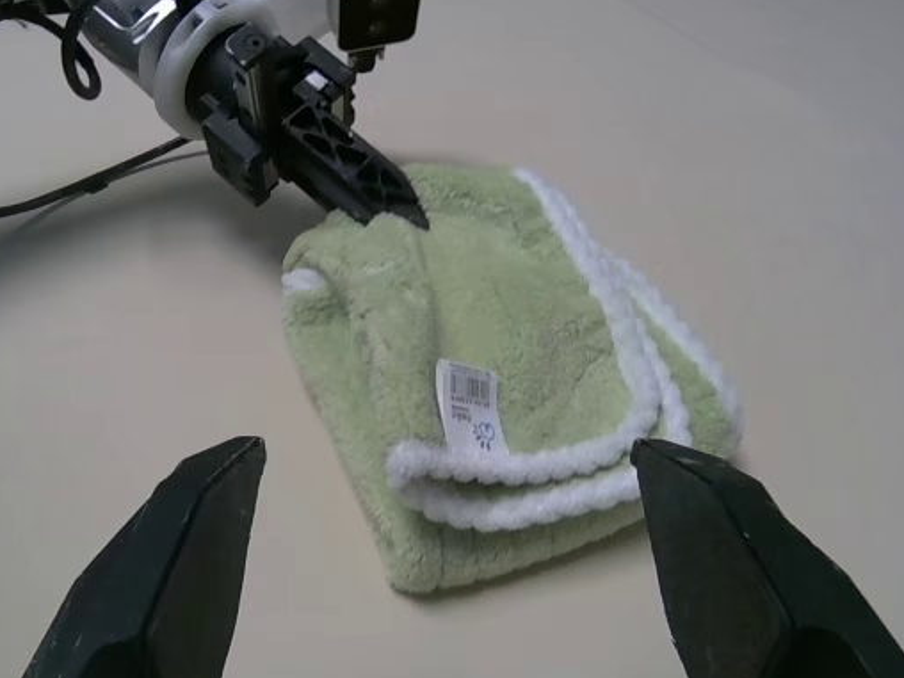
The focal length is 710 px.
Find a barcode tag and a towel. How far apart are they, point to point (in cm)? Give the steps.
Barcode tag: pixel (465, 390), depth ≈ 22.9 cm
Towel: pixel (490, 360), depth ≈ 24.6 cm
Gap across the image ≈ 1.6 cm
Depth gap = 24.6 - 22.9 = 1.7 cm
Distance = sqrt(gap across the image^2 + depth gap^2) = sqrt(1.6^2 + 1.7^2) = 2.3 cm
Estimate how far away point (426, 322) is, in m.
0.24
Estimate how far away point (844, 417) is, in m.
0.28
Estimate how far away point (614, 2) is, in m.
0.60
